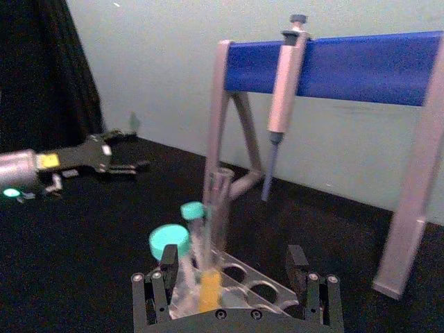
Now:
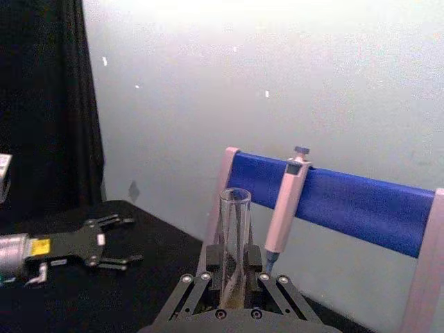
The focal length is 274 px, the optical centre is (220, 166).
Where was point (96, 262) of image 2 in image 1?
[106, 169]
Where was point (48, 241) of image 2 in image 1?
[55, 155]
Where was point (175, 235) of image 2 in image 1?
[181, 156]
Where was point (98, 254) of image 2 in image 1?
[106, 163]
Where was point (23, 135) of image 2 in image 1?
[10, 78]
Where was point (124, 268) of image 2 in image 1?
[133, 172]
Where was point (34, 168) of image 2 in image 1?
[30, 112]
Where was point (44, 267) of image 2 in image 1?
[56, 177]
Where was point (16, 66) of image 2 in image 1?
out of view
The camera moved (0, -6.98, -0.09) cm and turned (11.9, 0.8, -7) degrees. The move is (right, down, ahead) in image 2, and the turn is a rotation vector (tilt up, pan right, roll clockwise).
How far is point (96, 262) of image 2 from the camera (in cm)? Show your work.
Match in image 1: (106, 169)
Lens distortion: small
Corrected for the turn = (106, 169) rotated by (-11.9, -0.8, 7) degrees = (96, 212)
Parallax in y = 212 - 262 = -50 px
Pixels from centre = 212 - 166 = 46 px
Depth = (focal length · move down - pixels from centre · move ahead) / parallax = (274 · (-6.98) - 46 · (-0.09)) / (-50) = (-1912.52 - (-4.14)) / (-50) = -1908.38 / (-50) = 38.2 cm
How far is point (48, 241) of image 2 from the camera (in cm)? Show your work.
Match in image 1: (55, 155)
Lens distortion: small
Corrected for the turn = (55, 155) rotated by (-11.9, -0.8, 7) degrees = (48, 192)
Parallax in y = 192 - 241 = -49 px
Pixels from centre = 192 - 166 = 26 px
Depth = (focal length · move down - pixels from centre · move ahead) / parallax = (274 · (-6.98) - 26 · (-0.09)) / (-49) = (-1912.52 - (-2.34)) / (-49) = -1910.18 / (-49) = 39.0 cm
